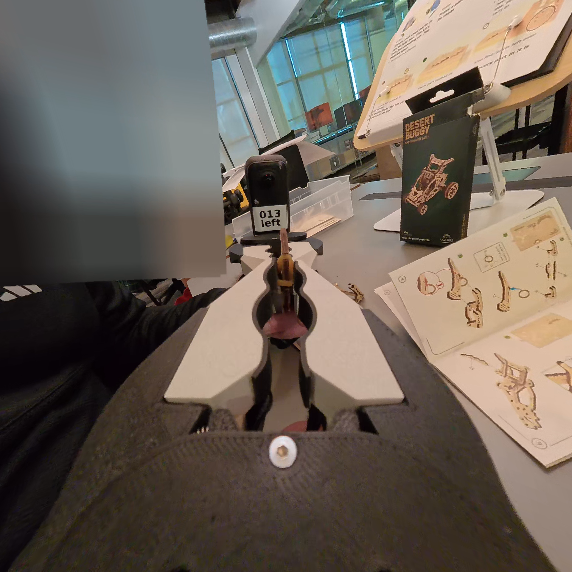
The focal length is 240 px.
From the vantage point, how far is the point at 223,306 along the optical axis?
0.10 metres

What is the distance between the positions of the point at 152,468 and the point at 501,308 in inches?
10.76

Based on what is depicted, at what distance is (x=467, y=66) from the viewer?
0.32 m

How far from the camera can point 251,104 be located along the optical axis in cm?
477.2

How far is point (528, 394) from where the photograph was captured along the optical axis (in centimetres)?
16.6

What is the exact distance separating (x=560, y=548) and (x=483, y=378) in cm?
9.1

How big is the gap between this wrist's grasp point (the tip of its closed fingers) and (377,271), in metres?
0.26

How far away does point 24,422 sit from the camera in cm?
17.5

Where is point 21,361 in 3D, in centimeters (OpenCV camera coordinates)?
(-20.9, 5.9, 19.0)

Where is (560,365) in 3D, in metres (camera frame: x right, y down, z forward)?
(0.198, 0.057, 0.173)

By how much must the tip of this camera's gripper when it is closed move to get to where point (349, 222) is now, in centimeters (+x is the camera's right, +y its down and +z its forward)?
(16.1, -14.5, 45.5)

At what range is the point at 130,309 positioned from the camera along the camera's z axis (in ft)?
1.19

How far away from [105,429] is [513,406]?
230 mm

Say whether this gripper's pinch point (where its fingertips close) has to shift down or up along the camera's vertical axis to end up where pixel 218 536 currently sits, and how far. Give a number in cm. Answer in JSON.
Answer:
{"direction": "down", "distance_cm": 5.6}

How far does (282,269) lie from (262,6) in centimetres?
525.0

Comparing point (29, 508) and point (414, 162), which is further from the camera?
point (414, 162)

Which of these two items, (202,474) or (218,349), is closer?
(202,474)

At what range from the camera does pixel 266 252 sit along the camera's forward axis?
20.3 cm

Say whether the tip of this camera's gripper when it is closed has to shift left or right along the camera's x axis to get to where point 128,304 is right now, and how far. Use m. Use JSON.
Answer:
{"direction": "left", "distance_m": 0.239}

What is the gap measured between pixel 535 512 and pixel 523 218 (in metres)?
0.21

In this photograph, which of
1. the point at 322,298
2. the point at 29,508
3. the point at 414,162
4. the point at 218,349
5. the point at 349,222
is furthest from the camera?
the point at 349,222

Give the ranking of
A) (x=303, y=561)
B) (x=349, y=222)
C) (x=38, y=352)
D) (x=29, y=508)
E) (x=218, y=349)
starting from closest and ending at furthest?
1. (x=303, y=561)
2. (x=218, y=349)
3. (x=29, y=508)
4. (x=38, y=352)
5. (x=349, y=222)

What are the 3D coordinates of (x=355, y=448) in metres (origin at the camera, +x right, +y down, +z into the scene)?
(0.015, 0.034, 0.050)

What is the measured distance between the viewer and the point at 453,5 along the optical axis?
0.36m

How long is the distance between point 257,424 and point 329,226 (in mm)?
503

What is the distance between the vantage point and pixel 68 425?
0.20 m

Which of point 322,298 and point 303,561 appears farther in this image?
point 322,298
